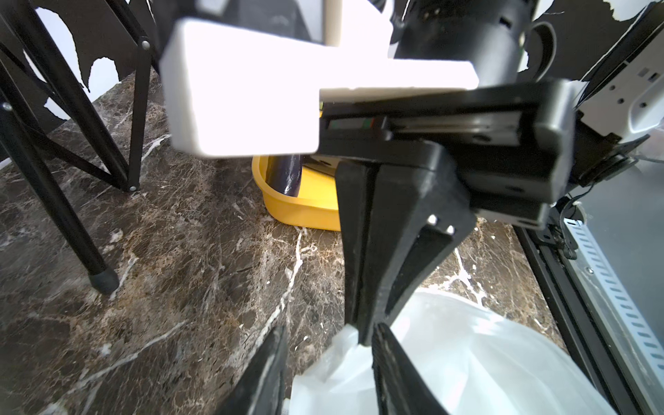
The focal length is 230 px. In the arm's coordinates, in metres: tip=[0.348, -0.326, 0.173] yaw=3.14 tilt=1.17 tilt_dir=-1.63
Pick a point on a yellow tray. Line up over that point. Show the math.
Yellow tray: pixel (312, 209)
Spot straight below the gripper: (303, 375)
Error right in the image ≈ -0.001 m
Error up in the image ≈ 0.138 m
Image right, in the arm's axes = (cos(yaw), sin(yaw)) = (cos(3.14), sin(3.14)) = (-1.000, 0.002)
Image up, in the arm's axes = (-sin(yaw), cos(yaw)) = (-0.002, -1.000)
Move = error right × image right + error up × image up = -0.001 × (-1.000, 0.002) + 0.138 × (-0.002, -1.000) = (0.001, -0.138) m
Target = tip + move = (0.348, -0.326) + (0.001, -0.138) = (0.349, -0.464) m
Length of the move = √(0.001² + (-0.138)²) = 0.138 m
Lined up to begin with (within 0.02 m)? 0.138 ≥ 0.02, so no
